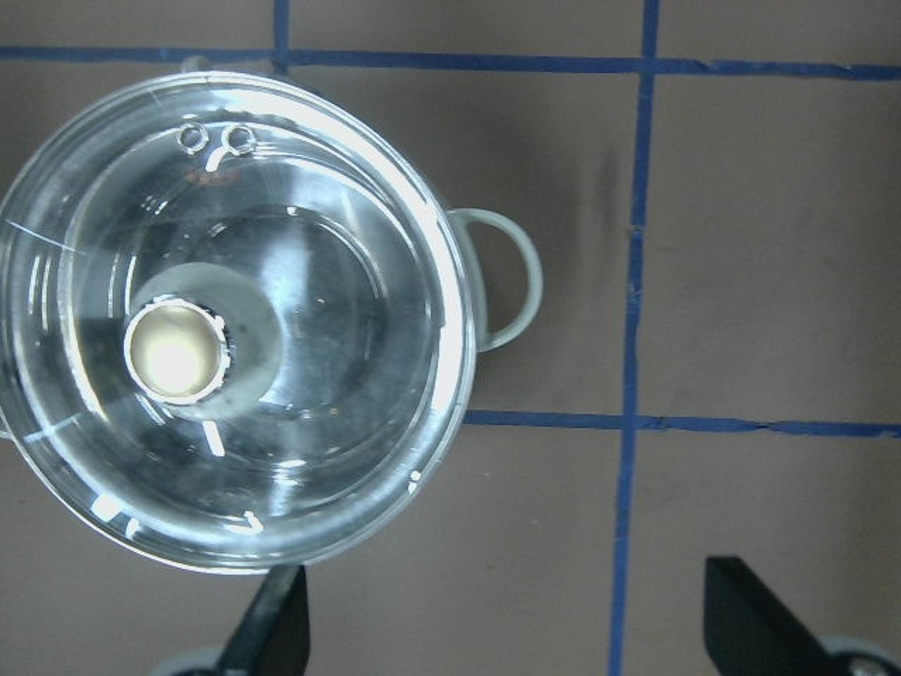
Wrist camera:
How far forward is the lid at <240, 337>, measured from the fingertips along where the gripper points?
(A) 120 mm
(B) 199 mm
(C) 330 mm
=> A
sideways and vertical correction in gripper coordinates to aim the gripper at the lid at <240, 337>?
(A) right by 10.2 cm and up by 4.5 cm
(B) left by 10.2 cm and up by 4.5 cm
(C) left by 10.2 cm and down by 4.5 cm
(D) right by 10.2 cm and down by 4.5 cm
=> B
